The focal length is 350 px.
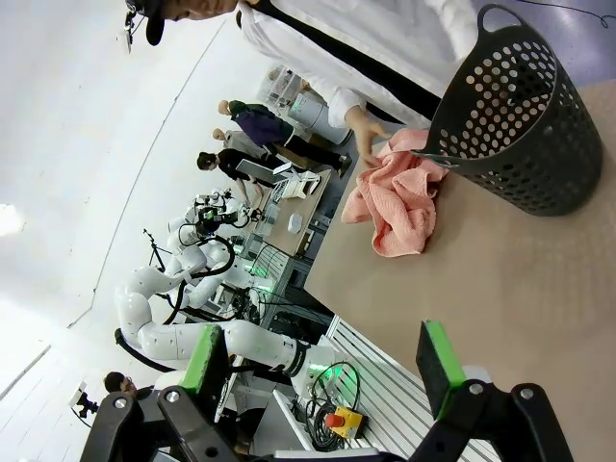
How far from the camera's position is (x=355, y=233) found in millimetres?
1086

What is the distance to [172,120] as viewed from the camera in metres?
3.567

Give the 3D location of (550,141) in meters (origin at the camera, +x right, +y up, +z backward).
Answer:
(0.273, 0.109, -0.318)

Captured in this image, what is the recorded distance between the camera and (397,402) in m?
0.779

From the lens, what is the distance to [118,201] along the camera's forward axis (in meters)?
3.494

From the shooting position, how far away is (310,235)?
7.160ft

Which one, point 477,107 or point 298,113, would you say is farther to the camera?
point 298,113

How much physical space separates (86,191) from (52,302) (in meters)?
1.448

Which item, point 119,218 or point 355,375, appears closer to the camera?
point 355,375

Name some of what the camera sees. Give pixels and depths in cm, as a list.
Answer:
- towel (397, 197): 80.2 cm
- basket (514, 119): 50.9 cm

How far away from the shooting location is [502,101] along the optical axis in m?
0.495

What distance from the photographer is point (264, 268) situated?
276.7 centimetres

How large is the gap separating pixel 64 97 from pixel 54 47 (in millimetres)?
685

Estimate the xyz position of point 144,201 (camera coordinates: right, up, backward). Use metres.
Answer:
(-1.864, 0.396, -3.610)

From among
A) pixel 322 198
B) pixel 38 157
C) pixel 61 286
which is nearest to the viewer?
pixel 322 198

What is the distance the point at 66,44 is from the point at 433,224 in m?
4.347

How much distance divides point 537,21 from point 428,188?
7.156 ft

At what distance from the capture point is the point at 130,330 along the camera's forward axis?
886 millimetres
